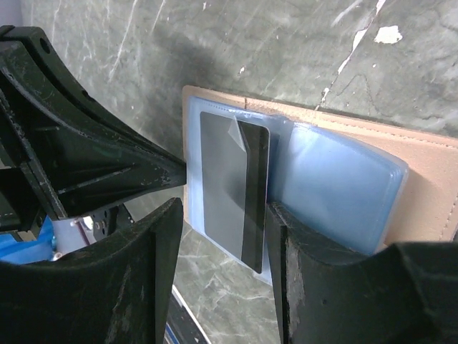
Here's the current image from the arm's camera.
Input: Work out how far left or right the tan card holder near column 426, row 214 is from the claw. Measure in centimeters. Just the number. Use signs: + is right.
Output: 7.6
